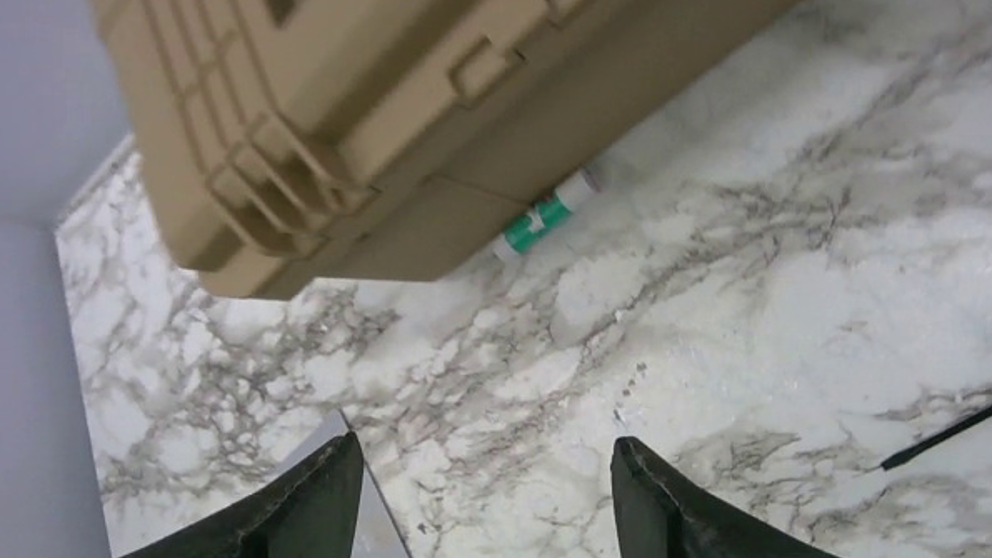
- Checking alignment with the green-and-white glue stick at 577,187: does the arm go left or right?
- Should be right.
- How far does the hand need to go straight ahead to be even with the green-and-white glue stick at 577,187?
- About 281 millimeters.
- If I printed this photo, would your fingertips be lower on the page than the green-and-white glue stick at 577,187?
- Yes.
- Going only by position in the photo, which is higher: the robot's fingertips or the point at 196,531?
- The robot's fingertips are higher in the photo.
